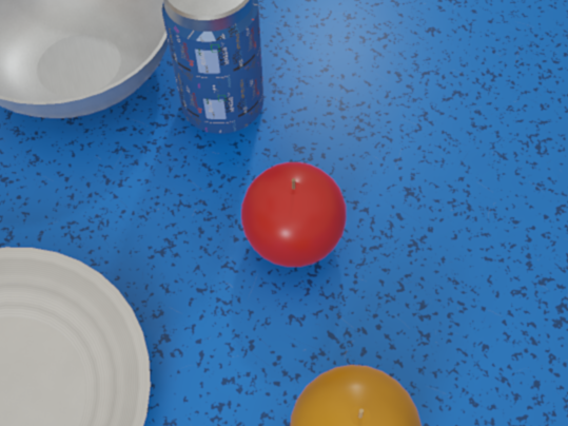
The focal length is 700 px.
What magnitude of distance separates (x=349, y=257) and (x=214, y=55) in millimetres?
185

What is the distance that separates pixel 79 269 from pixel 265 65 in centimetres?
25.9

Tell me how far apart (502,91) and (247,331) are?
318mm

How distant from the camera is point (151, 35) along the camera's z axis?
64.7 cm

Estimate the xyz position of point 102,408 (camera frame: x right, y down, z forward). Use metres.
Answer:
(-0.124, 0.133, 0.479)

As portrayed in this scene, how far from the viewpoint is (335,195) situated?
0.505 meters

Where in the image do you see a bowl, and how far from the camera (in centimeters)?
(60,33), 67.0 centimeters

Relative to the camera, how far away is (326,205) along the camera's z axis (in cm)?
49.5

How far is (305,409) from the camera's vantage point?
424mm

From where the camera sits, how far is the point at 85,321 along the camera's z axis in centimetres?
51.1

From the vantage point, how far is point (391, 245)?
0.552 meters

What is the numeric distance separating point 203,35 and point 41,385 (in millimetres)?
275

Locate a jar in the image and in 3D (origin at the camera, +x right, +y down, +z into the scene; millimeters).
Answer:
[214, 42], at (-51, -124, 512)

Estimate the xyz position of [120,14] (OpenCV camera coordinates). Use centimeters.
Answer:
(-15.6, -19.0, 67.0)

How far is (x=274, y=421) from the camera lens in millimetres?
483

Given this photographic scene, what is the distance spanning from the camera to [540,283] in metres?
0.534
